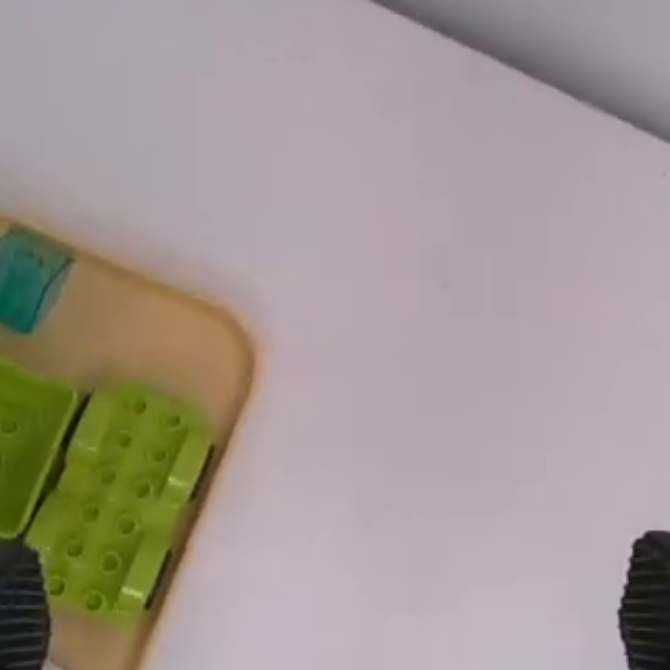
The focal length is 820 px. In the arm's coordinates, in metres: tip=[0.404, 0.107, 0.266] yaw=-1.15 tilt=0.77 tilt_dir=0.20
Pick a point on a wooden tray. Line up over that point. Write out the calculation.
Wooden tray: at (182, 331)
Going straight down, the gripper lands at: (208, 544)
Gap right in the image ≈ -0.016 m
Gap up in the image ≈ 0.098 m
Image right, in the arm's axes = (cos(yaw), sin(yaw)) = (cos(-1.15), sin(-1.15)) = (0.408, -0.913)
Image up, in the arm's axes = (-sin(yaw), cos(yaw)) = (0.913, 0.408)
Move = gap right × image right + gap up × image up = -0.016 × (0.408, -0.913) + 0.098 × (0.913, 0.408) = (0.083, 0.055) m
New position = tip + move = (0.404, 0.107) + (0.083, 0.055) = (0.487, 0.162) m
Length of the move = √(0.083² + 0.055²) = 0.100 m
Lined up before the move (within 0.02 m)? 0.100 ≥ 0.02, so no
